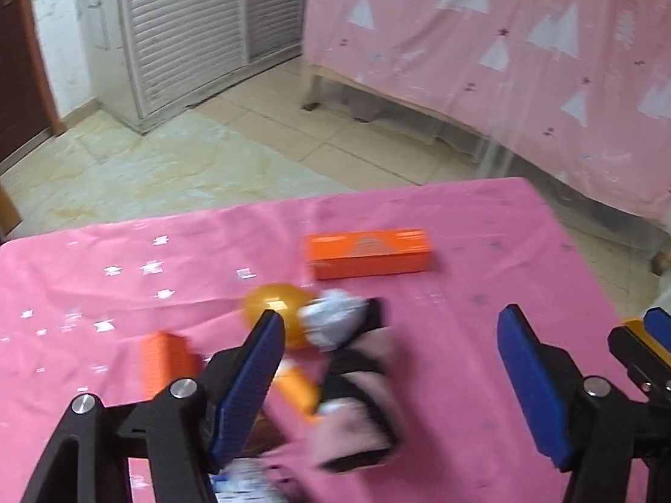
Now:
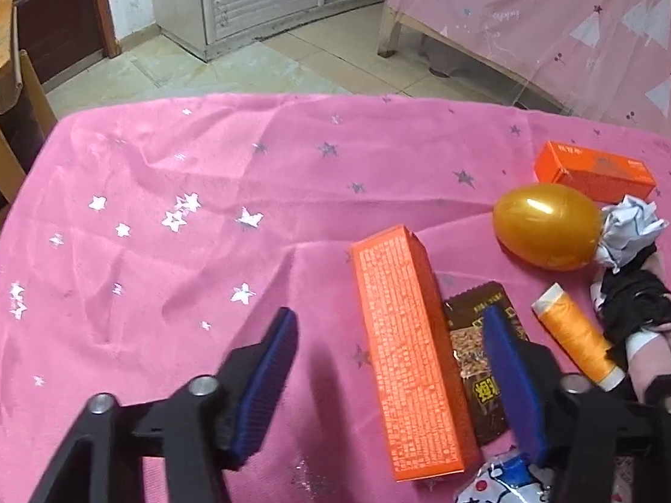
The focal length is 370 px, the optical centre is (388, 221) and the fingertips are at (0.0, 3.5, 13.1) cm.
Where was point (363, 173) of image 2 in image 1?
[172, 282]
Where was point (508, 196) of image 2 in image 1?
[253, 295]
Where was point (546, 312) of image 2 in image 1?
[277, 382]
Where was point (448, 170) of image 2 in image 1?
[232, 271]
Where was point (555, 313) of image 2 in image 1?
[283, 382]
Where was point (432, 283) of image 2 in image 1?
[187, 363]
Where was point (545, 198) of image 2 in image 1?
[273, 296]
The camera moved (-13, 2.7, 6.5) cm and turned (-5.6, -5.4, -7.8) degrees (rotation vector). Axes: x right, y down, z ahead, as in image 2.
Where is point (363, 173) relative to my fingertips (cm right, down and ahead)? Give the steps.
Same point in image 1: (172, 282)
Lens distortion: too large to triangulate
Depth ≈ 19.4 cm
Right of the camera = (x - centre x) · depth / focal length = (363 - 388) · 19.4 / 370 = -1.3 cm
Down from the camera = (y - centre y) · depth / focal length = (173 - 221) · 19.4 / 370 = -2.5 cm
From the fingertips = (right, down, depth) - fingertips = (-1.3, -2.5, 19.4) - (0.0, 3.5, 13.1) = (-1.3, -6.0, 6.3) cm
If I closed now, would that point be between the fingertips? no
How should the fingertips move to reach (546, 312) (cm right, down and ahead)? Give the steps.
Same point in image 1: (277, 382)
Lens distortion: too large to triangulate
Depth ≈ 15.1 cm
Right of the camera ≈ 7.1 cm
Down from the camera ≈ 4.1 cm
From the fingertips = (right, down, depth) - fingertips = (7.1, 4.1, 15.1) - (0.0, 3.5, 13.1) = (7.1, 0.6, 2.0) cm
If I closed now, would that point be between the fingertips? no
